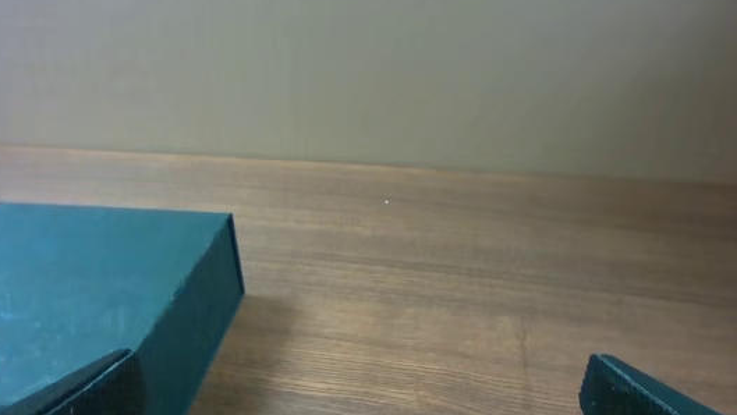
1. Determine the distance from the spot at x=330, y=358 to the spot at x=658, y=279. (Unit: cm)
30.8 cm
2. What's the range from the camera to the spot at x=280, y=201 in cm?
54.0 cm
3. Let me know how far beyond the spot at x=658, y=279 the spot at x=631, y=205 sits along the viewing direction. (Unit: cm)
11.9 cm
4. Which object lies further away from the lens, the spot at x=577, y=287 or the spot at x=330, y=358?
The spot at x=577, y=287
